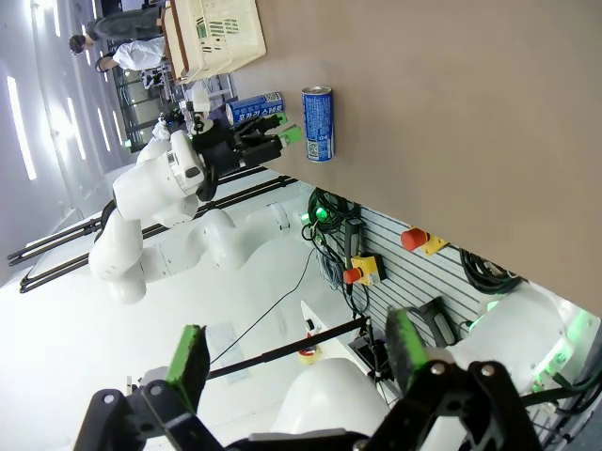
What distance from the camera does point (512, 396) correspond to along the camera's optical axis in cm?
7.9

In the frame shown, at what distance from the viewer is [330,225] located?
40.90 inches

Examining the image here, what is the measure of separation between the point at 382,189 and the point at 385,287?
458 mm

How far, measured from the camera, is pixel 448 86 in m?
0.335

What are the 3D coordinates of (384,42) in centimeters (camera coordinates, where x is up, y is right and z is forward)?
(25.4, 11.3, 39.6)

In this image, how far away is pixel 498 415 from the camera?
7.4cm

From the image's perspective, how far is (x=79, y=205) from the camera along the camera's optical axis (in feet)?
12.613

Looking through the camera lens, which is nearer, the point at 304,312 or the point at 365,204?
the point at 365,204

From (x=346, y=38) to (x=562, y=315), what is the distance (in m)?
0.538

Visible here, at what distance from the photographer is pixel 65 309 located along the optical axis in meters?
1.495

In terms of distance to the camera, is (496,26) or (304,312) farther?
(304,312)

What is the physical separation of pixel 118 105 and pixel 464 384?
8.565 meters

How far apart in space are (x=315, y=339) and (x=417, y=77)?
2.000ft

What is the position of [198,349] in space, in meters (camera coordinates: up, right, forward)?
(-0.048, -0.041, 0.129)

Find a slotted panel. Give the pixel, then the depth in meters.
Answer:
[429, 286], 0.718 meters

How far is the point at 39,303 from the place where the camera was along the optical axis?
1.445 meters

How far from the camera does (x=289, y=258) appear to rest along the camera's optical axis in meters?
1.902

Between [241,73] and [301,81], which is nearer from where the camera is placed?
[301,81]
